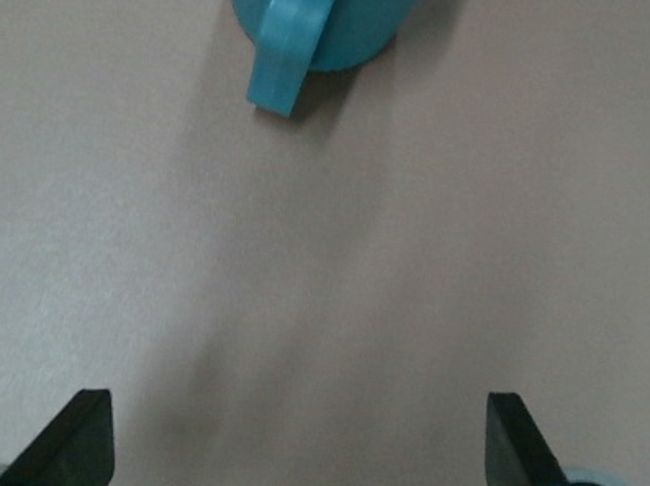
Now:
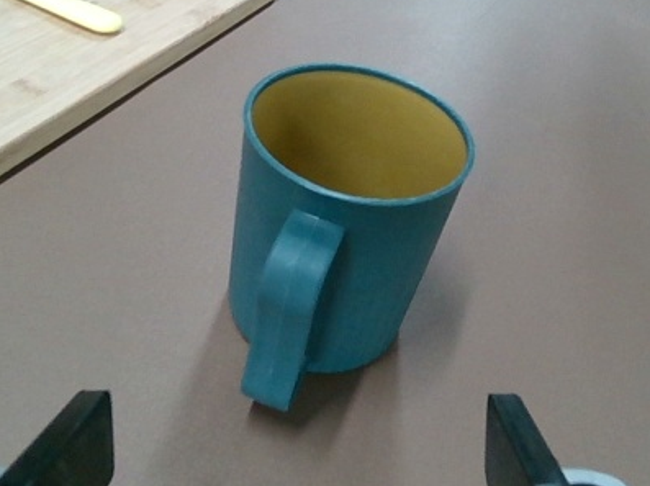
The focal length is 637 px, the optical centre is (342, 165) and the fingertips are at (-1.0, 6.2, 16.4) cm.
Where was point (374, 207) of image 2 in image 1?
out of view
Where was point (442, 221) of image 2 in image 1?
out of view
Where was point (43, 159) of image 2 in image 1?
out of view
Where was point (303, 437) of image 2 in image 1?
[304, 129]
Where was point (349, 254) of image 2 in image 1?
out of view
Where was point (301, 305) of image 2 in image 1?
[300, 52]
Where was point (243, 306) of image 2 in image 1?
[244, 13]
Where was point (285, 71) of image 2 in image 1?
out of view
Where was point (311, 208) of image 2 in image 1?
out of view
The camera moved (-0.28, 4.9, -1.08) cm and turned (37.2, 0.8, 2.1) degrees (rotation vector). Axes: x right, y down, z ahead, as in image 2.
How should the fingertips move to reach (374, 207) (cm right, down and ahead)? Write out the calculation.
Match in image 1: out of view, so can't triangulate
Estimated depth ≈ 18.9 cm
Right of the camera = (x − centre x) × depth / focal length = (374 − 342) × 18.9 / 637 = 0.9 cm
Down from the camera = (y − centre y) × depth / focal length = (207 − 165) × 18.9 / 637 = 1.2 cm
From the fingertips = (right, down, depth) − fingertips = (0.9, 1.2, 18.9) − (-1.0, 6.2, 16.4) = (1.9, -5.0, 2.5) cm
Would closing now pinch that exact spot? no
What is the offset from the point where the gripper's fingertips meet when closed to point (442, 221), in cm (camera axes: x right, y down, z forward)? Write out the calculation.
Match in image 1: out of view, so can't triangulate
Estimated depth ≈ 21.6 cm
Right of the camera = (x − centre x) × depth / focal length = (442 − 342) × 21.6 / 637 = 3.4 cm
Down from the camera = (y − centre y) × depth / focal length = (221 − 165) × 21.6 / 637 = 1.9 cm
From the fingertips = (right, down, depth) − fingertips = (3.4, 1.9, 21.6) − (-1.0, 6.2, 16.4) = (4.4, -4.3, 5.2) cm
Would closing now pinch that exact spot? no
